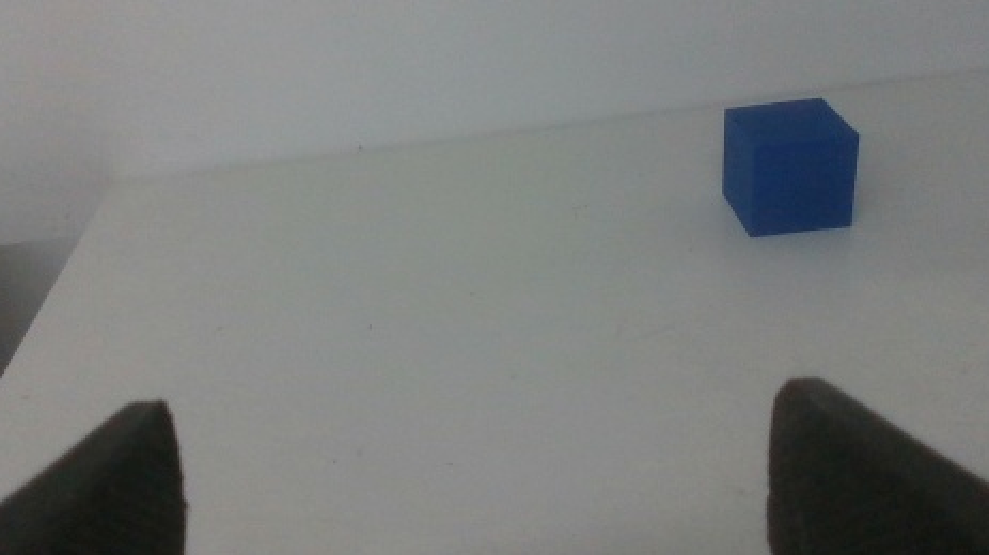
To line up with the blue cube at (789, 167), the gripper must shift right.
Relative to the camera, the blue cube at (789, 167) sits at a depth of 48 centimetres.
